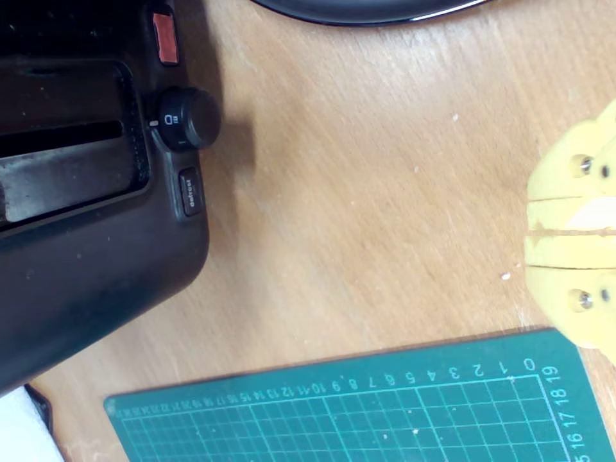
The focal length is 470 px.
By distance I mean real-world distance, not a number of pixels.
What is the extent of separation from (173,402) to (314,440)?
15.0 cm

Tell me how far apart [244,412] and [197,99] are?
0.268 m

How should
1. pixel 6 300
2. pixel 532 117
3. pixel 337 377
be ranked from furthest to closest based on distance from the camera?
pixel 337 377 > pixel 532 117 > pixel 6 300

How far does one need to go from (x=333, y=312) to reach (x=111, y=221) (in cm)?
16.8

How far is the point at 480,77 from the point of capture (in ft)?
0.854

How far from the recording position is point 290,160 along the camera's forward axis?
32.0 centimetres

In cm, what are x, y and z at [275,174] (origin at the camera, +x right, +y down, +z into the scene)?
(-2.2, -3.9, 32.8)

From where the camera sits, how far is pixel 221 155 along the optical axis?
0.343 meters

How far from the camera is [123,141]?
9.83 inches

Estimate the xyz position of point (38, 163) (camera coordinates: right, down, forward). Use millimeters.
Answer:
(-119, -30, 204)

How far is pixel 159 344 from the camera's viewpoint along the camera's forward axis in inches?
17.12

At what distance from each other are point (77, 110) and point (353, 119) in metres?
0.155

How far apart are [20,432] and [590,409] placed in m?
0.578

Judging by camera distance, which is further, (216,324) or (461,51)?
(216,324)

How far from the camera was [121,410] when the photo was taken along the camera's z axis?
0.485 metres

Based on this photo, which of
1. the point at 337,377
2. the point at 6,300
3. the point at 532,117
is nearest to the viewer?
the point at 6,300

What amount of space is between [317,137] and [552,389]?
0.664ft

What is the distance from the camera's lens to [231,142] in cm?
33.7

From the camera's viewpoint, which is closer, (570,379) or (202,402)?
(570,379)

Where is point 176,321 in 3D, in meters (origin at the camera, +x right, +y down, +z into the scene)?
(-0.116, 0.081, 0.416)

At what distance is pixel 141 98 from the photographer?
25.8 centimetres

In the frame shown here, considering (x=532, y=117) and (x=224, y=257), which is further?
(x=224, y=257)

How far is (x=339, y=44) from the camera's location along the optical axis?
0.941 ft
